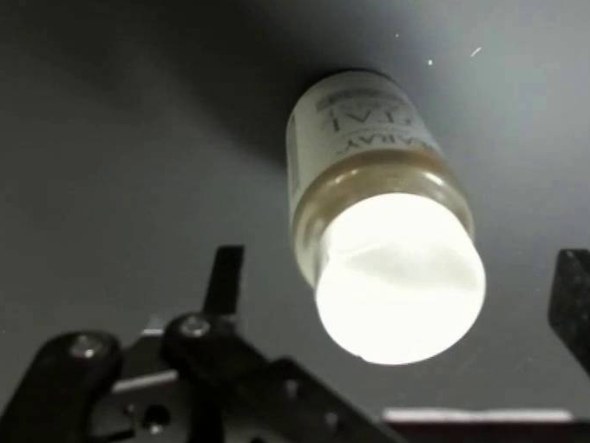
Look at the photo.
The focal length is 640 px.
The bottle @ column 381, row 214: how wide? Looks like 4.6cm.
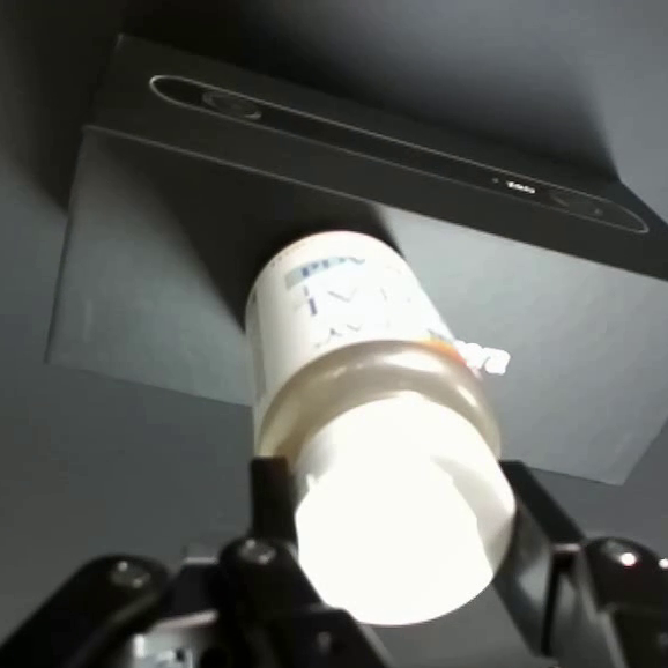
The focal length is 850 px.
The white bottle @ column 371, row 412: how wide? Looks like 4.2cm.
